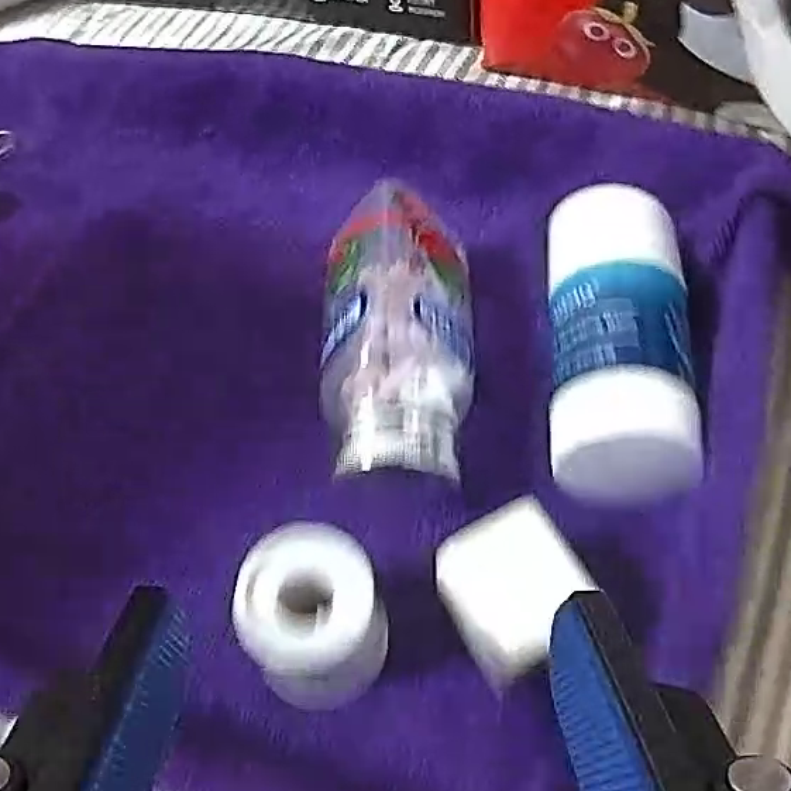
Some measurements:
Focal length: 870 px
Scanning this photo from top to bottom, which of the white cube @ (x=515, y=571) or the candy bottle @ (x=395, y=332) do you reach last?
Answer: the white cube
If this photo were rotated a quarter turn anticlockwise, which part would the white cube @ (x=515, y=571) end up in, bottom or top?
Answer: top
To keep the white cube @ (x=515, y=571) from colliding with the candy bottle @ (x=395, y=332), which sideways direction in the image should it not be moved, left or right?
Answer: left
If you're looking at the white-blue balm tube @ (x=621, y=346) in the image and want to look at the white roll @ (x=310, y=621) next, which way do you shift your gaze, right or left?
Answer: left
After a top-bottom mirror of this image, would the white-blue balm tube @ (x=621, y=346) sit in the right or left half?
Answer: right
